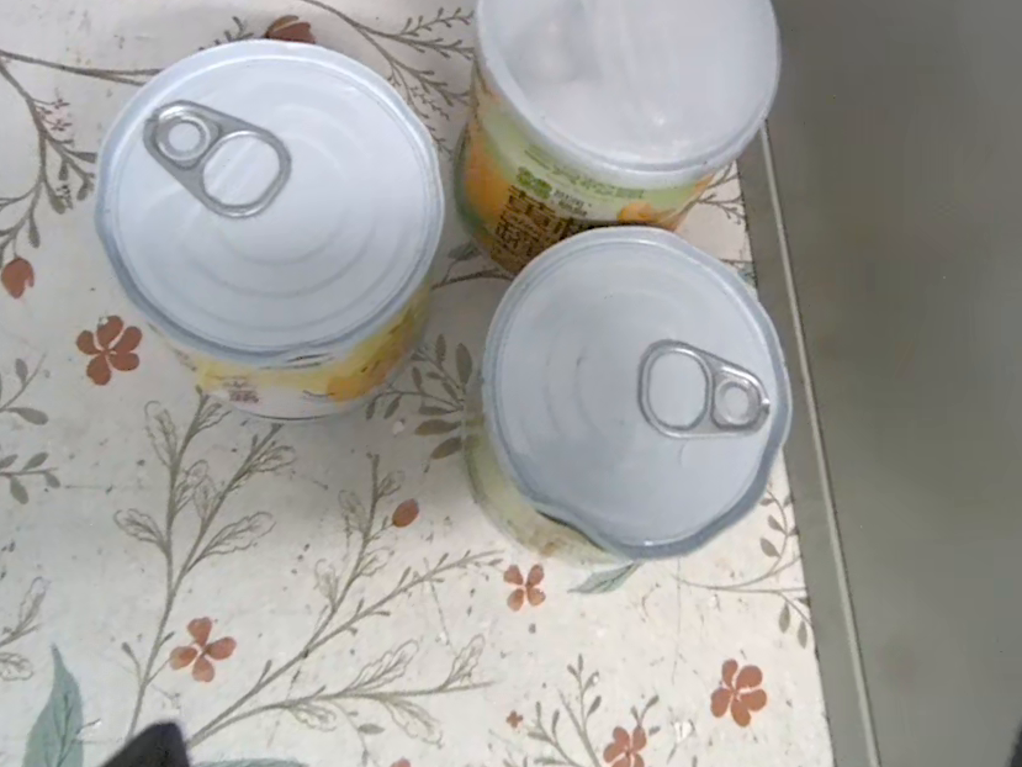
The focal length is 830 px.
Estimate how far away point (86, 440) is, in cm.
21.9
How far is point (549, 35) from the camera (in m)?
0.192
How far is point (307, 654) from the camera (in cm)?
21.6
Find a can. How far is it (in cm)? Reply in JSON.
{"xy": [266, 155], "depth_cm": 19.2}
